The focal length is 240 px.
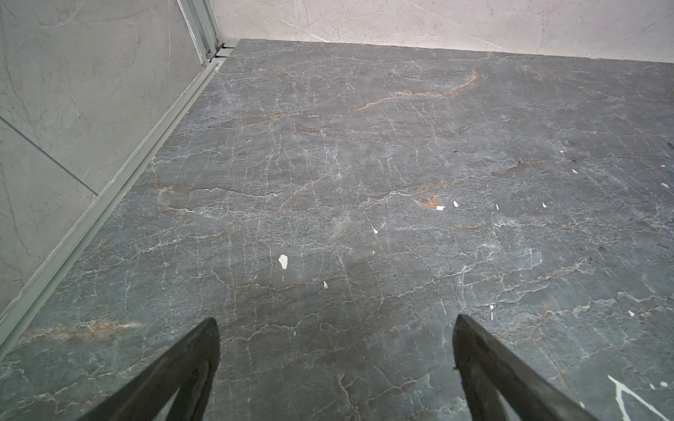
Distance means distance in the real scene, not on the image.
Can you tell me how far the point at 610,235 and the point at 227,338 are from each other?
0.928 feet

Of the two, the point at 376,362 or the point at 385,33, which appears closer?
the point at 376,362

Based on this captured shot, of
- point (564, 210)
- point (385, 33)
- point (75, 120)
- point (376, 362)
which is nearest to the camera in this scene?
point (376, 362)

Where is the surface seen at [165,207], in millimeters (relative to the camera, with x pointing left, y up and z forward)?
(141, -4, 194)

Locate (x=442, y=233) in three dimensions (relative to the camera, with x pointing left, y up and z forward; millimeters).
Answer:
(-81, -23, 180)

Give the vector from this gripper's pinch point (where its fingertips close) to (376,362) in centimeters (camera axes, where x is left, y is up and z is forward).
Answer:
(-2.3, -3.5, 4.1)

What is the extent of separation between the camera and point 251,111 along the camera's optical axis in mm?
268

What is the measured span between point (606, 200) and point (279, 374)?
0.283m

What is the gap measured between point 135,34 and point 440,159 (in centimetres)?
36.6

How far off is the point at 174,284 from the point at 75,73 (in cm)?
22.2

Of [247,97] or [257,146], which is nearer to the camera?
[257,146]

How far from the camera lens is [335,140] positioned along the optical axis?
0.239m

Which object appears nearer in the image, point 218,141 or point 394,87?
point 218,141

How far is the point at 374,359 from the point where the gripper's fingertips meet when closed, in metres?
0.058

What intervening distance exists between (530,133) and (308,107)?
9.41 inches

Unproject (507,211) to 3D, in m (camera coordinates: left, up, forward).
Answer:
(-0.140, -0.007, 0.192)

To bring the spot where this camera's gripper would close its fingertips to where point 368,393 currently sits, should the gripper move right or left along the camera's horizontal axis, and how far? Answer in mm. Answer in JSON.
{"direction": "right", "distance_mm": 18}

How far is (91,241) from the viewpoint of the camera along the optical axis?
0.583 feet

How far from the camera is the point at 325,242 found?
0.176m

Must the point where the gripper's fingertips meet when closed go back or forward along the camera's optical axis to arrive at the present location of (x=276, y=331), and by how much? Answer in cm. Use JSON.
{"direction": "forward", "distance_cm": 4.9}

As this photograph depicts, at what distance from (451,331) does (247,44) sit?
1.417ft

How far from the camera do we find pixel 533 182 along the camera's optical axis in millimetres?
209

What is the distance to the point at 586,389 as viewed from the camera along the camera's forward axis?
0.128 meters

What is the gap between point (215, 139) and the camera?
24.1cm

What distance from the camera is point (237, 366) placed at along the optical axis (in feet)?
0.438

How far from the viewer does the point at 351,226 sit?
7.23 inches

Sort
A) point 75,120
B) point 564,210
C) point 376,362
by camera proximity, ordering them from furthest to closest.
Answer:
point 75,120 → point 564,210 → point 376,362
